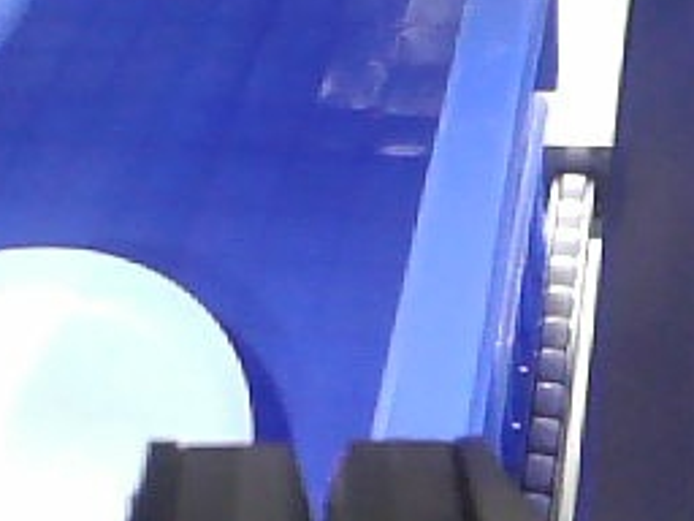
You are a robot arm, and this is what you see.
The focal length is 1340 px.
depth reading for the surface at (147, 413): 18 inches
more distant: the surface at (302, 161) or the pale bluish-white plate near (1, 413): The surface at (302, 161)
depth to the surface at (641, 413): 17 inches
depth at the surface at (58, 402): 18 inches
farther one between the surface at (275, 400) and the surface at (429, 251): The surface at (275, 400)
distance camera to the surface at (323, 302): 20 inches
